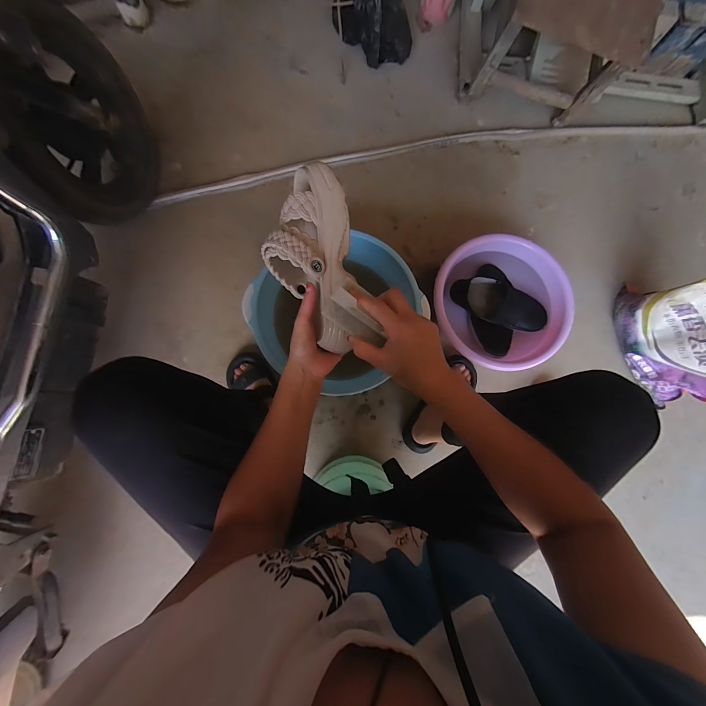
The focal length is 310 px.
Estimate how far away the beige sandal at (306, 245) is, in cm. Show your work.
Endpoints: (319, 163), (320, 346)
Actual span ~ 25.8 cm
Span in pixels = sqrt((320 - 319)**2 + (346 - 163)**2) = 183 px
Distance = focal length * actual span / span in pixels = 310 * 25.8 / 183 = 43.7 cm
